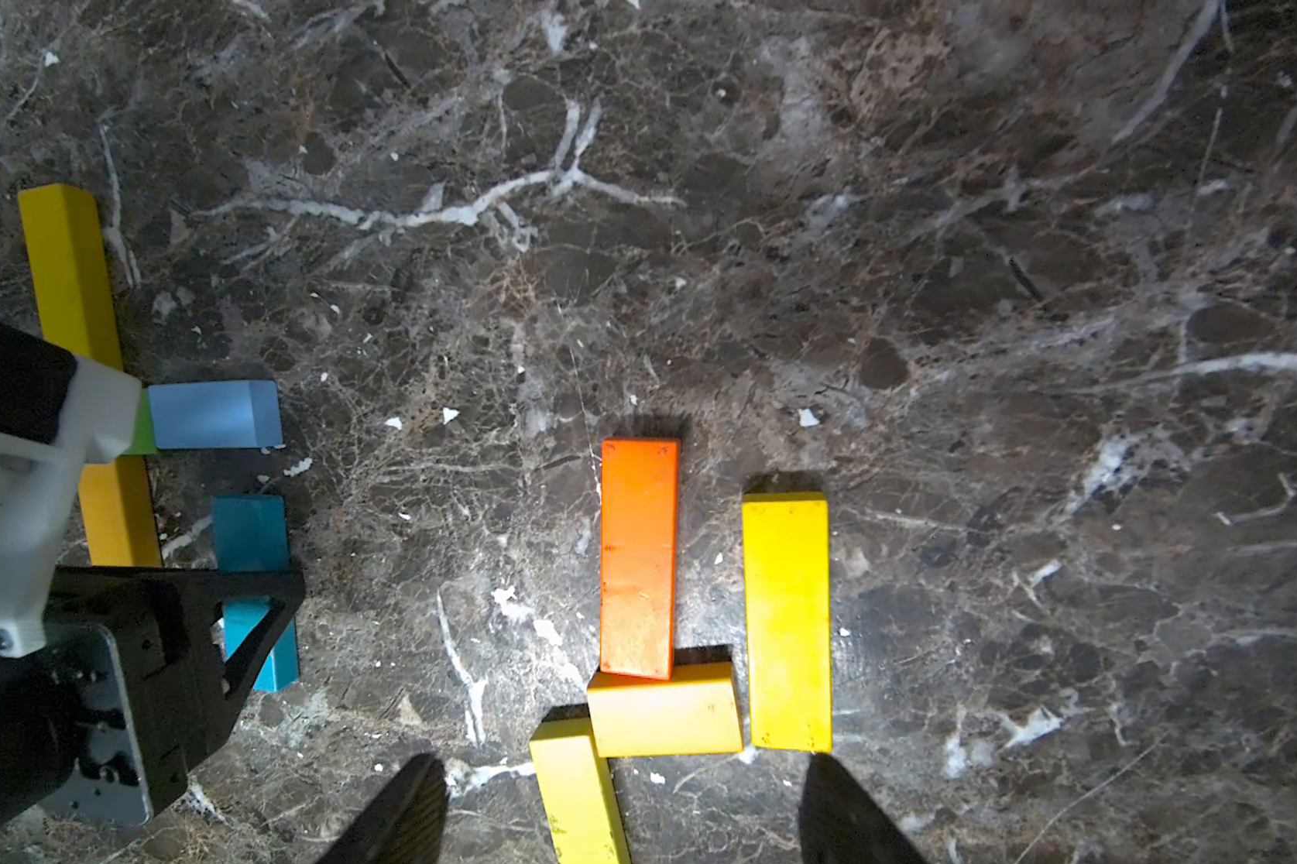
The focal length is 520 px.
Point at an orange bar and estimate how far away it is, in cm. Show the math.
Position in the image: (638, 555)
Edge pixels: (638, 676), (640, 439)
Size in the image = √((640 - 638)² + (676 - 439)²) = 237 px
Real size ≈ 8.9 cm
Depth = focal length × real size / size in the image = 520 × 8.9 / 237 = 19.5 cm
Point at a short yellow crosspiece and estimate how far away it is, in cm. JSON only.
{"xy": [661, 710], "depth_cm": 20.9}
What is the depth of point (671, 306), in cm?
20.2
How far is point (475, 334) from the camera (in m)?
0.222
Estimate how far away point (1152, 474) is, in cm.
17.3
